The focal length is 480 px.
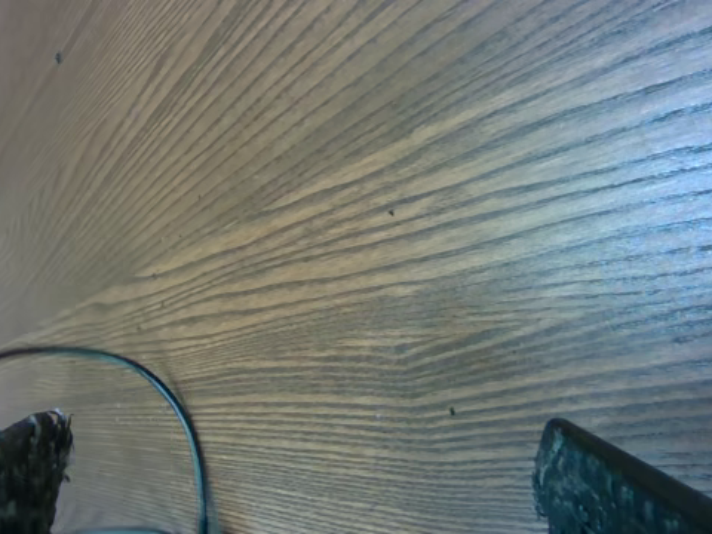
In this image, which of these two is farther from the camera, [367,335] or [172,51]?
[172,51]

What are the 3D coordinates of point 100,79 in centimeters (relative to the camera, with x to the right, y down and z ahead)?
(-18.9, -13.9, 33.6)

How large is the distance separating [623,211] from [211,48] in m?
0.211

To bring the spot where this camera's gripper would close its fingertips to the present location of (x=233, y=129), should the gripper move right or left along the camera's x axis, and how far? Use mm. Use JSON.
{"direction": "left", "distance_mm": 52}

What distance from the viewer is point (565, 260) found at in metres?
0.145

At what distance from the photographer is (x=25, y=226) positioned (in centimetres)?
45.6

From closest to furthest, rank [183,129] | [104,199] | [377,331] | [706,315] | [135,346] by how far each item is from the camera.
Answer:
1. [706,315]
2. [377,331]
3. [183,129]
4. [135,346]
5. [104,199]

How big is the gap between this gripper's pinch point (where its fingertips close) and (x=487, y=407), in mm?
86

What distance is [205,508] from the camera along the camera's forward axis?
0.268 metres

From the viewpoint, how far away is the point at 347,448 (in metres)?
0.199

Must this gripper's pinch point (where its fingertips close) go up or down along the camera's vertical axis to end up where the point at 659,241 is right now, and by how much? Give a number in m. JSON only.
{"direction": "up", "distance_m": 0.041}

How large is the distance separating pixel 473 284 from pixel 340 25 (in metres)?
0.116

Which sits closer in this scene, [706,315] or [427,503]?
[706,315]

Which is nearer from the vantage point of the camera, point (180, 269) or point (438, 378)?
point (438, 378)

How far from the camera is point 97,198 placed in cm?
34.5

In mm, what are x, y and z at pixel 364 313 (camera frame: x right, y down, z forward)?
(3, 18, 192)

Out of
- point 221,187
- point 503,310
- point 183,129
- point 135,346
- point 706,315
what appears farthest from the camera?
point 135,346

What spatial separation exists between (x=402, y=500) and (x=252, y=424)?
8.8 centimetres

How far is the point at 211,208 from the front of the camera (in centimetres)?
25.3

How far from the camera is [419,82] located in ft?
0.566

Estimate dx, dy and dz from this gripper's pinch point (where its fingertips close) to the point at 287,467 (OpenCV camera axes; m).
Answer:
(-0.023, 0.060, 0.128)

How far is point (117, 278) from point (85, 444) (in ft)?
0.512

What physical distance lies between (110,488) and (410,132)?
1.137 feet

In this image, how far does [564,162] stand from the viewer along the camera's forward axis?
14.5 centimetres

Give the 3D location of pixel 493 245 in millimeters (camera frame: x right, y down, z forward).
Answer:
(43, -7, 159)

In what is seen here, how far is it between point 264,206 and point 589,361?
14.8cm

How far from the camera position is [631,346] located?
136 mm
